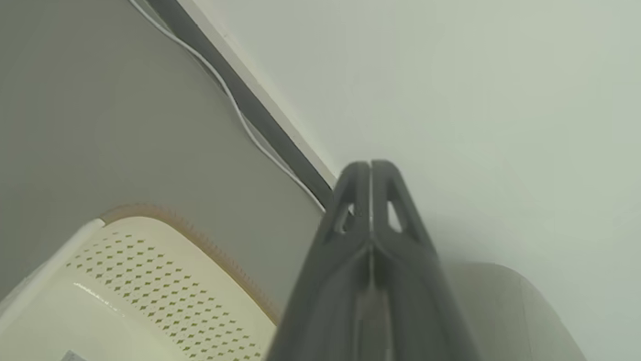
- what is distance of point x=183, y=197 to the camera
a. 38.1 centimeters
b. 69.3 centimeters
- b. 69.3 centimeters
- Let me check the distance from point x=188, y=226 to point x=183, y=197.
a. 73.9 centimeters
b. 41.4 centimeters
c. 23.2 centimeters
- c. 23.2 centimeters
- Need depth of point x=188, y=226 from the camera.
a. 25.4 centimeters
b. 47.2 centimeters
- b. 47.2 centimeters
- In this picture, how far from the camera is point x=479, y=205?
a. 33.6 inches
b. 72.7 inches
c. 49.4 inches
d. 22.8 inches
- a. 33.6 inches
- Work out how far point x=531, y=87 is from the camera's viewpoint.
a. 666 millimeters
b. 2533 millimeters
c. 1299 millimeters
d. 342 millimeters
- a. 666 millimeters
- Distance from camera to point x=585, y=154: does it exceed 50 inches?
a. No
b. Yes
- a. No
